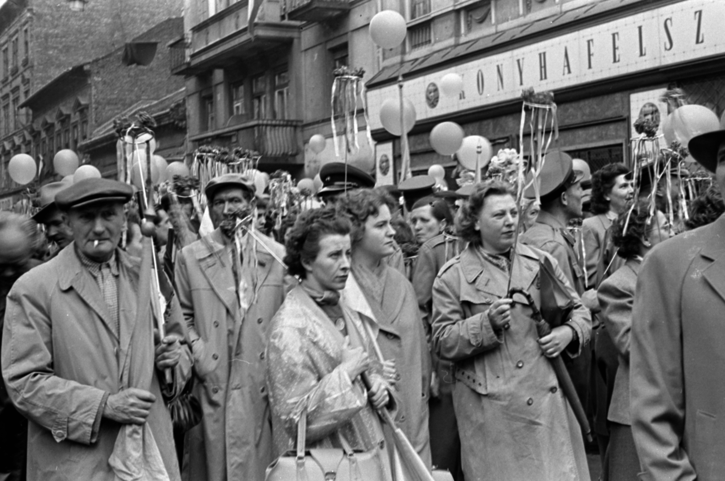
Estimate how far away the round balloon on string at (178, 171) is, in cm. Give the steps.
Edges: (165, 170), (189, 170)
Actual size: about 35.3 cm
Size in pixels = 189 - 165 = 24 px
Focal length: about 1010 px
Distance = focal length * actual size / size in pixels = 1010 * 35.3 / 24 = 1485.5 cm
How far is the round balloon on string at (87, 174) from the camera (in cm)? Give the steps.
Edges: (73, 178), (100, 172)
Actual size: about 38.2 cm
Size in pixels = sqrt((100 - 73)^2 + (178 - 172)^2) = 28 px
Distance = focal length * actual size / size in pixels = 1010 * 38.2 / 28 = 1377.9 cm
